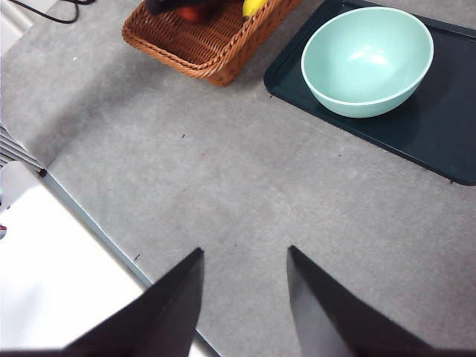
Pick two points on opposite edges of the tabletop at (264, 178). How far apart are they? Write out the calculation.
True span ≈ 47.4 cm
Edges: (56, 178), (445, 178)
Span in the image = 445 - 56 = 389 px
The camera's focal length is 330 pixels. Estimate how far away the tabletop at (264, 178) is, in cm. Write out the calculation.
Depth = focal length × true span / span in the image = 330 × 47.4 / 389 = 40.2 cm
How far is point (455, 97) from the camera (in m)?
0.340
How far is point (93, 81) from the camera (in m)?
0.535
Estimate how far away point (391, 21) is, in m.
0.350
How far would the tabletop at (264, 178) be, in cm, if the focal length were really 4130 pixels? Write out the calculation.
Depth = focal length × true span / span in the image = 4130 × 47.4 / 389 = 503.2 cm
